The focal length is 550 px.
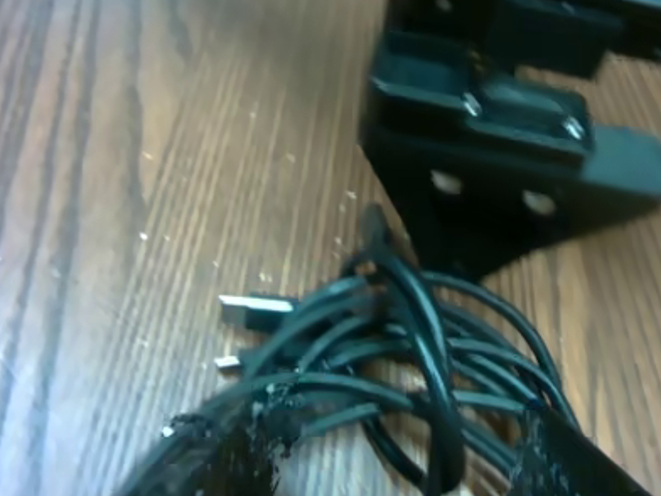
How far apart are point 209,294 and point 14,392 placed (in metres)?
0.06

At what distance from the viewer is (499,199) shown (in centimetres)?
12.1

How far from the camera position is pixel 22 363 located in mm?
168

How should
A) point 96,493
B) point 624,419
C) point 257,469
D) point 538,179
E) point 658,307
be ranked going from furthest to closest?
point 658,307 → point 624,419 → point 96,493 → point 538,179 → point 257,469

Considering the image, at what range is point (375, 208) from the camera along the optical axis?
0.651ft

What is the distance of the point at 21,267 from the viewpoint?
0.18 m

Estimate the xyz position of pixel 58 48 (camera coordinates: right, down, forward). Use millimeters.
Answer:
(-104, -78, 223)

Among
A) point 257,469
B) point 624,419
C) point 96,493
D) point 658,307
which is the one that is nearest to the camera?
point 257,469

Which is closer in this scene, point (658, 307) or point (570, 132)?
point (570, 132)

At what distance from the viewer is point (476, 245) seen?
0.15 m

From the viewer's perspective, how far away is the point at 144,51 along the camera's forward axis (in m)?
0.23

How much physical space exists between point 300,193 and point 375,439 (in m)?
0.09

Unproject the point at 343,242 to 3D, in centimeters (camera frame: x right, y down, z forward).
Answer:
(0.5, -0.2, 19.9)

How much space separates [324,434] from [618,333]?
115mm

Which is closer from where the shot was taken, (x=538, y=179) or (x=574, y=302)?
(x=538, y=179)

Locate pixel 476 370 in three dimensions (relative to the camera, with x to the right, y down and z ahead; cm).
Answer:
(4.6, 3.8, 16.7)

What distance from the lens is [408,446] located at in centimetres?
16.9

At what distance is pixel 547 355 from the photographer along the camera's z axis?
177 millimetres

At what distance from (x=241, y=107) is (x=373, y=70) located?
12.8cm

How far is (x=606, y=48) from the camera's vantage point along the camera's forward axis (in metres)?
0.10

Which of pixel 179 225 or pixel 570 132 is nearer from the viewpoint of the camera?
pixel 570 132

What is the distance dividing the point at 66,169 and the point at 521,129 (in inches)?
6.27

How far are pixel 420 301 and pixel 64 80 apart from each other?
164mm
